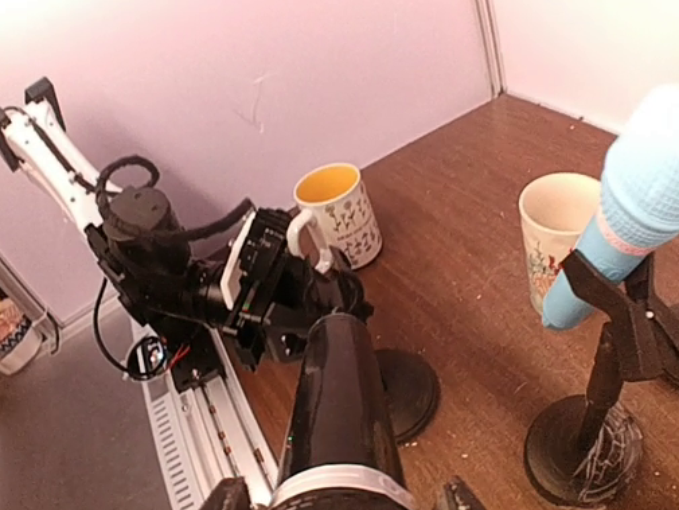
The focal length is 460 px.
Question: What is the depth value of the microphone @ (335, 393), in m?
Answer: The microphone @ (335, 393) sits about 0.132 meters away.

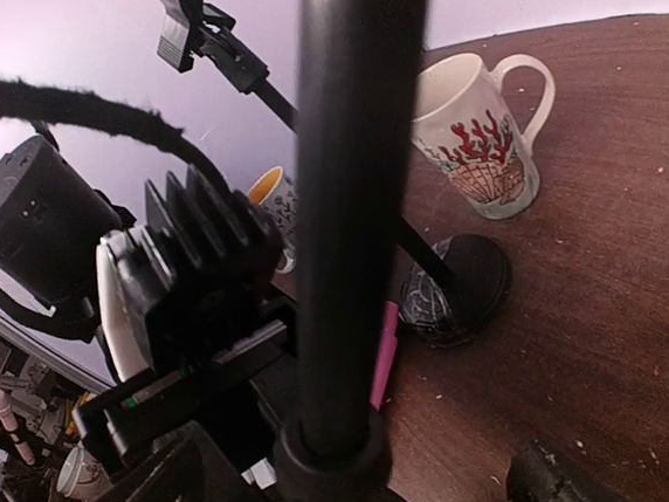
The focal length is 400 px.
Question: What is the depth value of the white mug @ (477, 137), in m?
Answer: The white mug @ (477, 137) sits about 0.289 meters away.

